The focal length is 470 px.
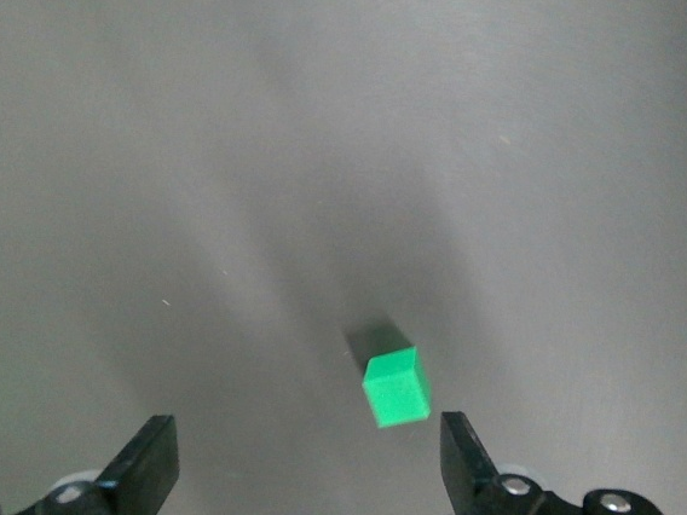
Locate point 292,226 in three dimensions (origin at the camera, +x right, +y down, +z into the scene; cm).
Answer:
(-3.6, -2.1, 32.5)

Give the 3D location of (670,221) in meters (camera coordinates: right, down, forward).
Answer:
(0.196, -0.021, 0.280)

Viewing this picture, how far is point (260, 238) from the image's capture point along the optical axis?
332mm

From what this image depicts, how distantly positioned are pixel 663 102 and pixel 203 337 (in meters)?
0.337

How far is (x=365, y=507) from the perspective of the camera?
37.2cm

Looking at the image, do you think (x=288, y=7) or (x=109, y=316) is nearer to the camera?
(x=288, y=7)

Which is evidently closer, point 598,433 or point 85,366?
point 598,433

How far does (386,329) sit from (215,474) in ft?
0.657

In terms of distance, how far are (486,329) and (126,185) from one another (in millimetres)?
273

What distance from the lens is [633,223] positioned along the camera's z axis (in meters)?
0.284

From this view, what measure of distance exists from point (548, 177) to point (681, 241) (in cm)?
8.8

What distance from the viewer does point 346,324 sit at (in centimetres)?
33.8

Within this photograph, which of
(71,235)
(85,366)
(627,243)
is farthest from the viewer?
(85,366)

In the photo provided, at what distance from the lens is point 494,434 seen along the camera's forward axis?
0.336 m

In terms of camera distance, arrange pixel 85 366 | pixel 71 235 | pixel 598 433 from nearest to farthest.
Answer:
1. pixel 598 433
2. pixel 71 235
3. pixel 85 366

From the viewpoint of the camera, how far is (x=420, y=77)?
283 mm

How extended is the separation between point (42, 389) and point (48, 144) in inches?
8.27

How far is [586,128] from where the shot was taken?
275mm

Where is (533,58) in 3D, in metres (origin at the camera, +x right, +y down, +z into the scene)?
(0.109, -0.114, 0.270)

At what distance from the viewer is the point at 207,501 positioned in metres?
0.399

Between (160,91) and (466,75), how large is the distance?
0.646 feet

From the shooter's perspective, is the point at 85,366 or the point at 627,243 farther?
the point at 85,366

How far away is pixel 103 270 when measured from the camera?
13.99 inches
